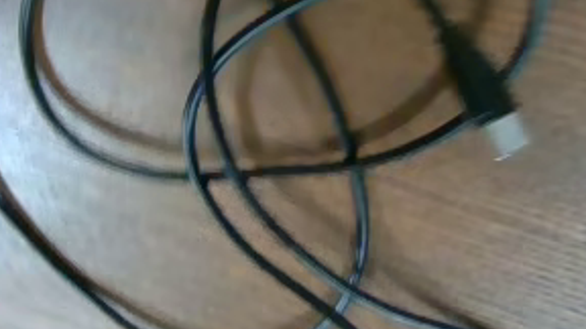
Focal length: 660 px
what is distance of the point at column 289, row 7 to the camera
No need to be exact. 165 mm.
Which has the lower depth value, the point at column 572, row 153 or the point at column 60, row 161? The point at column 572, row 153.
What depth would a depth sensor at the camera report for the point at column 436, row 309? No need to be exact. 189 mm.
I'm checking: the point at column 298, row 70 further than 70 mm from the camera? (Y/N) Y.
